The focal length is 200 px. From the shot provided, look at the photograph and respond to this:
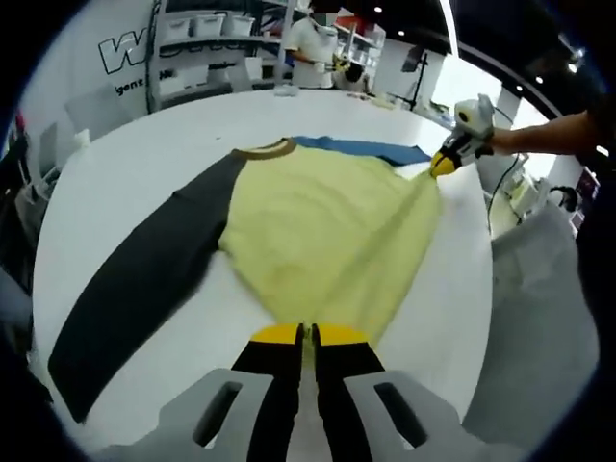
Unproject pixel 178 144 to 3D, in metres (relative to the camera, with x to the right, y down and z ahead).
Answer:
(-0.292, -0.187, 0.349)

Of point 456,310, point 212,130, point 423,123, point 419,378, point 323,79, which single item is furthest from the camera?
point 323,79

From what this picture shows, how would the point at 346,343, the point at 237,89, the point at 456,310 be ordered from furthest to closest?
the point at 237,89 > the point at 456,310 > the point at 346,343

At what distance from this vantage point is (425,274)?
8.36 inches

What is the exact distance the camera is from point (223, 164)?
0.30 m

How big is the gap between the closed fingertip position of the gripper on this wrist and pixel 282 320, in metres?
0.04

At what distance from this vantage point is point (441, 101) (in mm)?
3692

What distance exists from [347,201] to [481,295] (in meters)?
0.24

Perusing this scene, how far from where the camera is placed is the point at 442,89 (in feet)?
11.44

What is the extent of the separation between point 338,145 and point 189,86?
2.15 metres

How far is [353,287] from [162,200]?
268 mm

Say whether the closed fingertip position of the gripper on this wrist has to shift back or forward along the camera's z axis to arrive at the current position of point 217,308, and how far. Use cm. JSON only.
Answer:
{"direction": "forward", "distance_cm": 2.7}

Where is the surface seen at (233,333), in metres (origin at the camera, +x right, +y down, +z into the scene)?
(-0.063, 0.082, 0.140)

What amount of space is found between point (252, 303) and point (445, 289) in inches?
8.48

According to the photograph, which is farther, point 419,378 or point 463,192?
point 463,192

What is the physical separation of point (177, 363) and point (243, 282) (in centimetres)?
9.6

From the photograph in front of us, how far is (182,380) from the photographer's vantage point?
0.328ft

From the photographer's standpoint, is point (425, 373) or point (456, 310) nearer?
point (425, 373)

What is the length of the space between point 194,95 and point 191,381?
2.31 m

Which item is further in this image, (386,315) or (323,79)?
(323,79)

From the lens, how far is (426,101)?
2873 mm

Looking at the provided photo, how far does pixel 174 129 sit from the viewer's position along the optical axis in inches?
16.54

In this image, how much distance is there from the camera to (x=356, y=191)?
303 millimetres

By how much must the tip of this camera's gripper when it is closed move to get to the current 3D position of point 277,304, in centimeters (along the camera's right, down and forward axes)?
(-2.6, 1.1, 3.8)

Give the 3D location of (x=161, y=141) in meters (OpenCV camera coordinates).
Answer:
(-0.368, -0.218, 0.363)

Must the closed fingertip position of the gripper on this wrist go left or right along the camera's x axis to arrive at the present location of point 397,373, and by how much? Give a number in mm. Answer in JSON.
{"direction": "right", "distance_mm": 33}

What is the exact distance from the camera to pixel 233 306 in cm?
15.6
